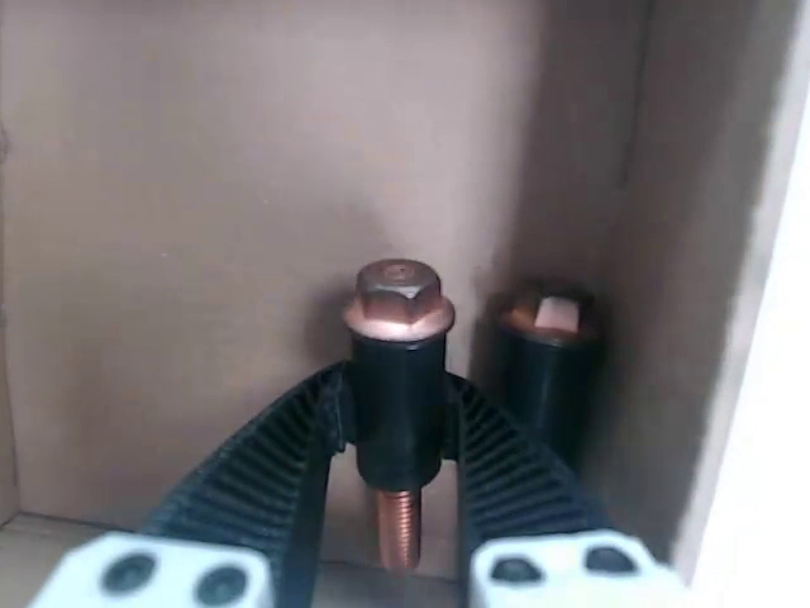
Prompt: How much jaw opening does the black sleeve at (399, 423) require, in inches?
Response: roughly 0.8 in

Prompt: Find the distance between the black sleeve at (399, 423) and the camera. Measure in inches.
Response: roughly 4.7 in

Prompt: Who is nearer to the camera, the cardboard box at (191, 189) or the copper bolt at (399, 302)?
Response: the copper bolt

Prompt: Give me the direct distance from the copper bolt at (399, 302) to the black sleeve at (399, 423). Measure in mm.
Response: roughly 28 mm

